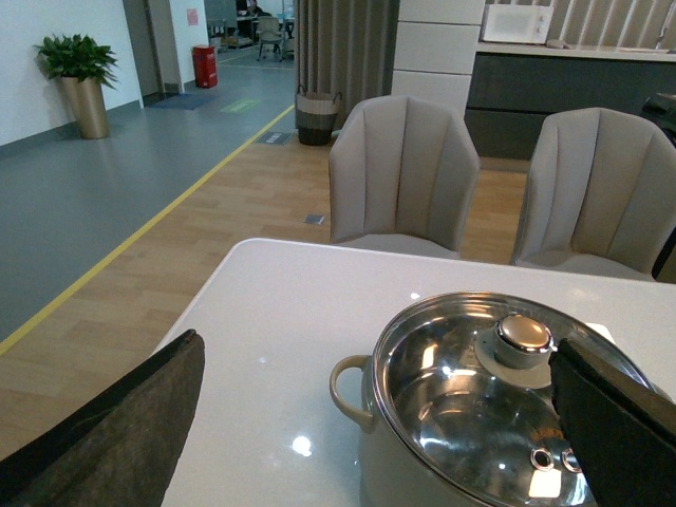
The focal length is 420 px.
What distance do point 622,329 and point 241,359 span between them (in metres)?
0.59

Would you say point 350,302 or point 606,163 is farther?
point 606,163

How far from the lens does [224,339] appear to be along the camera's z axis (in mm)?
619

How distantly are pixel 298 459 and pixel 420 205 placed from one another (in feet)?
3.68

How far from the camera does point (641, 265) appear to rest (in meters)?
1.34

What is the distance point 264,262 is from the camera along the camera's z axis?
0.80 meters

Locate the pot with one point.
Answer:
(370,466)

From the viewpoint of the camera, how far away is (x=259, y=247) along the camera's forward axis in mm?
841

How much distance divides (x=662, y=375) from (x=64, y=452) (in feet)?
2.39

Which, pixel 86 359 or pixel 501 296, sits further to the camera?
pixel 86 359

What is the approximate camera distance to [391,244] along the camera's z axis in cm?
145.8

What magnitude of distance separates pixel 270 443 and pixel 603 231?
1.33 meters

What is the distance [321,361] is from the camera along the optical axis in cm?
58.4

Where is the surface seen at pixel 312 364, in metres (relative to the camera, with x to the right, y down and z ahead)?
(-0.034, 0.145, 0.579)

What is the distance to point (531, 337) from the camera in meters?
0.33

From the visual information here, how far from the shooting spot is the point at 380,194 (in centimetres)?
146.5

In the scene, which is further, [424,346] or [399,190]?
[399,190]

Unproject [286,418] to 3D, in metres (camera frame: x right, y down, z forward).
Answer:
(-0.059, 0.189, 0.499)
